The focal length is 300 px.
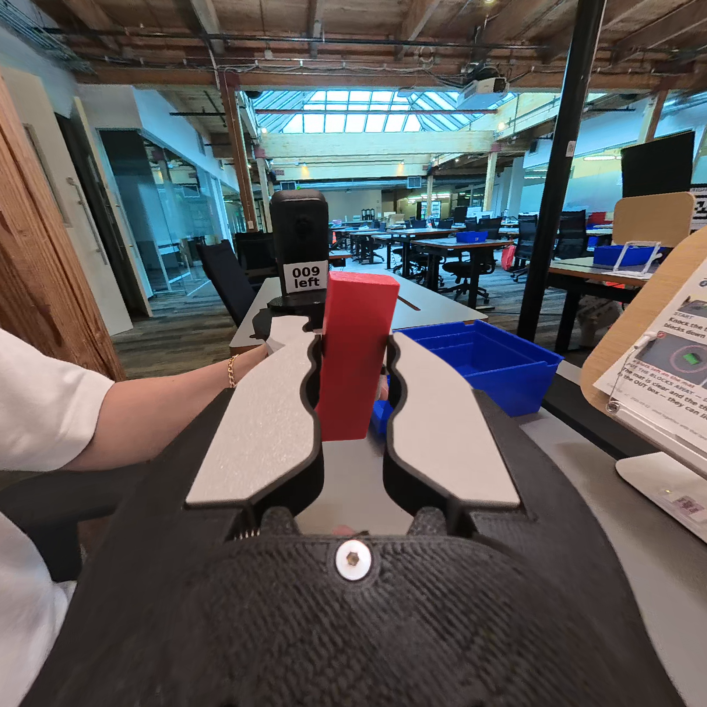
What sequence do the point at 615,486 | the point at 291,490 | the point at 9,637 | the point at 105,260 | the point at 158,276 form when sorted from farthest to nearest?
the point at 158,276
the point at 105,260
the point at 615,486
the point at 9,637
the point at 291,490

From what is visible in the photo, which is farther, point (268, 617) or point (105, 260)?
point (105, 260)

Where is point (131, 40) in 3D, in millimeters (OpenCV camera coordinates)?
(-2708, -3819, 3621)

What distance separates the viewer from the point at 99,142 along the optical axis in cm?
374.9

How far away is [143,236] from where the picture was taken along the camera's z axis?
4.457 meters

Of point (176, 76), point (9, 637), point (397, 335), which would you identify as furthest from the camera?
point (176, 76)

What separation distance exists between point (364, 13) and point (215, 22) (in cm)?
181.2

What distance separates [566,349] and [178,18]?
561.7 centimetres

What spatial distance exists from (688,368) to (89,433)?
623 millimetres

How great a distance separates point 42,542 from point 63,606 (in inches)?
6.00

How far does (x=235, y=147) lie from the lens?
4.468m

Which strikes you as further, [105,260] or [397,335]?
[105,260]

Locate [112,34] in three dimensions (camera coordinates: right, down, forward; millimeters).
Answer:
(-2688, -3559, 3309)

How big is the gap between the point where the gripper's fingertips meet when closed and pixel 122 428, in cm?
34.5

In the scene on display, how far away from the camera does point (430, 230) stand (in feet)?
14.872

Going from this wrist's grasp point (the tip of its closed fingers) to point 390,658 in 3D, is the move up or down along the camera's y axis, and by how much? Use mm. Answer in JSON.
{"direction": "down", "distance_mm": 49}

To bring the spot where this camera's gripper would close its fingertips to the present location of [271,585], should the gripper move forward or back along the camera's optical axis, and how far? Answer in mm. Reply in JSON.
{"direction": "back", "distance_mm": 98}

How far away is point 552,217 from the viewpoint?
0.757m

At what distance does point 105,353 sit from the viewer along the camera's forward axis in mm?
778

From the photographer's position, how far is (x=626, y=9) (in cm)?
360.1

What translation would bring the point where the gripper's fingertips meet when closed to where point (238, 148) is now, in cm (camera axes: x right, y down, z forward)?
(-174.0, -308.6, 432.5)

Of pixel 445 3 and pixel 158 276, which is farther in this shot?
pixel 158 276

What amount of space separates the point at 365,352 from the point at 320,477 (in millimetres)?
71

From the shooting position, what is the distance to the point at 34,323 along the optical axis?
2.027 ft

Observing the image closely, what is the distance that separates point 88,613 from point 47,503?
1.805 feet

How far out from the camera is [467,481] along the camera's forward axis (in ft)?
0.218

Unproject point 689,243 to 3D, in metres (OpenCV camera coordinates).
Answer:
(0.370, -0.122, 0.327)
